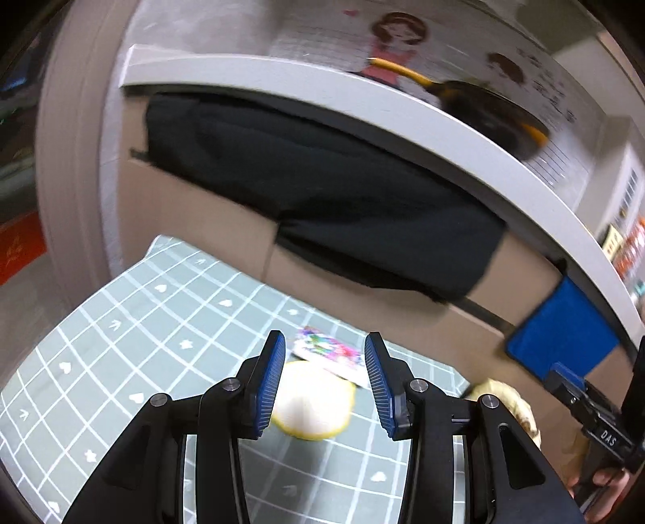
Of point 504,331 and point 521,170, the more distant from the viewpoint is point 504,331.
Comparing point 484,379 with point 334,211, the object at greater depth is point 484,379.
The camera sees point 400,338 at a depth of 41 centimetres.
